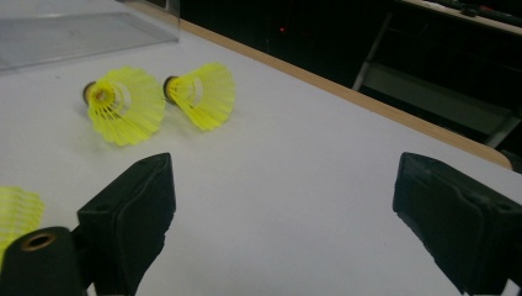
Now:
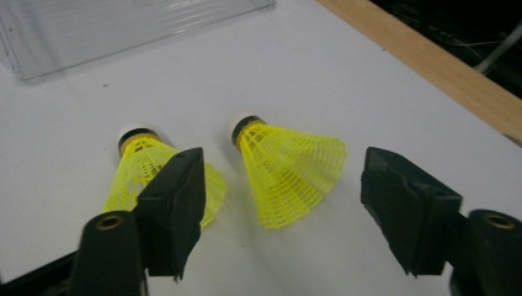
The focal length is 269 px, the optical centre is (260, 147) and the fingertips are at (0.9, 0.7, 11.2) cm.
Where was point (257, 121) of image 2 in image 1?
[177, 79]
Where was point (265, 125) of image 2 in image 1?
[179, 77]
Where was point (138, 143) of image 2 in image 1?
[97, 90]
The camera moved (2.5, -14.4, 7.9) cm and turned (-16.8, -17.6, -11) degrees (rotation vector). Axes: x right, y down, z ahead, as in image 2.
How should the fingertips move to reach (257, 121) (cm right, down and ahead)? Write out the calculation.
In image 1: (177, 79)
Lens distortion: small
Corrected for the turn = (177, 79) rotated by (16.8, 17.6, 11) degrees = (281, -18)
Parallax in y = -18 - 121 = -139 px
Pixels from centre = -18 - 147 = -165 px
Depth = (focal length * move down - pixels from centre * move ahead) / parallax = (269 * (-14.4) - (-165) * 7.9) / (-139) = (-3873.6 - (-1303.5)) / (-139) = -2570.1 / (-139) = 18.5 cm
Right of the camera = (x - centre x) * depth / focal length = (257 - 260) * 18.5 / 269 = -0.2 cm
Down from the camera = (y - centre y) * depth / focal length = (121 - 147) * 18.5 / 269 = -1.8 cm
Offset = (right, down, depth) - fingertips = (-0.2, -1.8, 18.5) - (0.9, 0.7, 11.2) = (-1.1, -2.5, 7.3) cm
Is that point where the fingertips would close? no
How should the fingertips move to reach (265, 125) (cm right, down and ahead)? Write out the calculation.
In image 1: (179, 77)
Lens distortion: small
Corrected for the turn = (179, 77) rotated by (16.8, 17.6, 11) degrees = (283, -20)
Parallax in y = -20 - 125 = -145 px
Pixels from centre = -20 - 147 = -167 px
Depth = (focal length * move down - pixels from centre * move ahead) / parallax = (269 * (-14.4) - (-167) * 7.9) / (-145) = (-3873.6 - (-1319.3)) / (-145) = -2554.3 / (-145) = 17.6 cm
Right of the camera = (x - centre x) * depth / focal length = (265 - 260) * 17.6 / 269 = 0.3 cm
Down from the camera = (y - centre y) * depth / focal length = (125 - 147) * 17.6 / 269 = -1.4 cm
Offset = (right, down, depth) - fingertips = (0.3, -1.4, 17.6) - (0.9, 0.7, 11.2) = (-0.6, -2.1, 6.4) cm
Is that point where the fingertips would close? no
